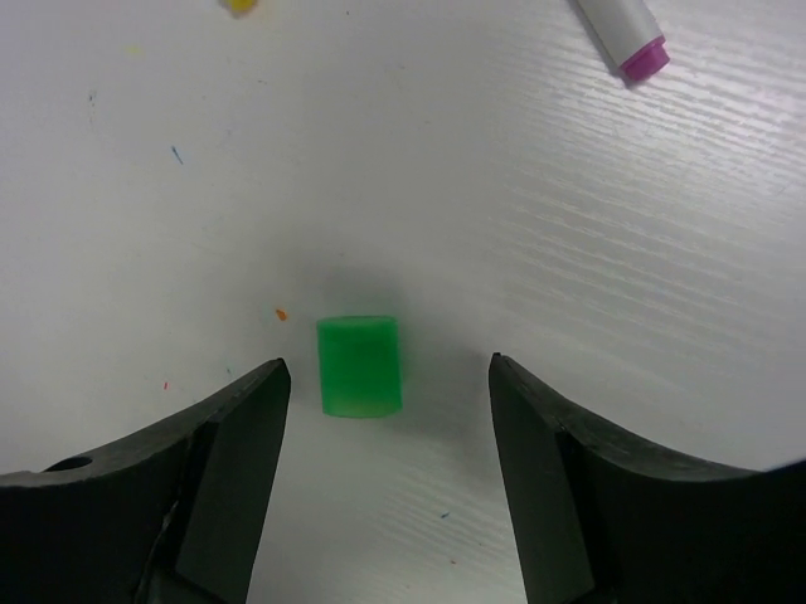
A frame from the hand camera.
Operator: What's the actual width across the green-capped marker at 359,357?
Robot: 0.025 meters
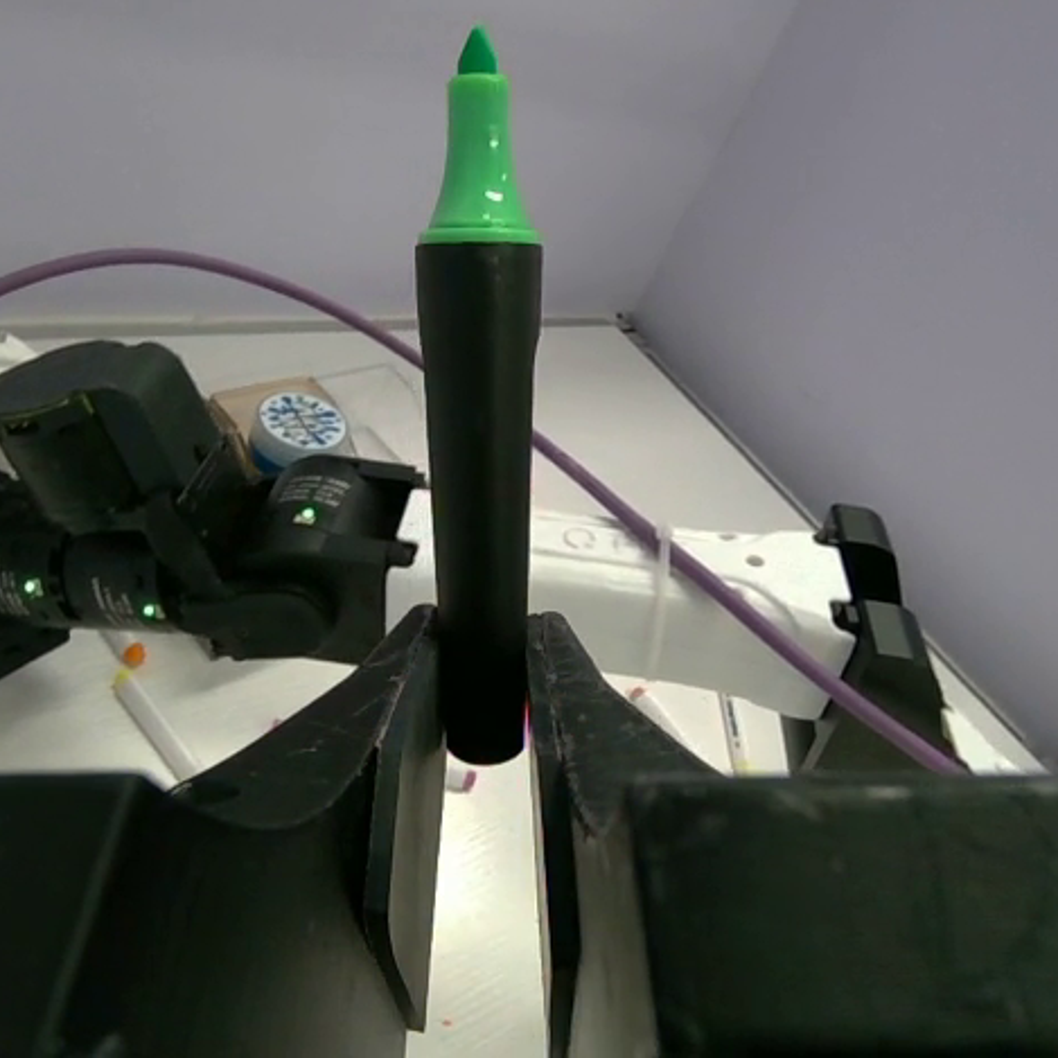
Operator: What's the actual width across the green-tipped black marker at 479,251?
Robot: 0.013 meters
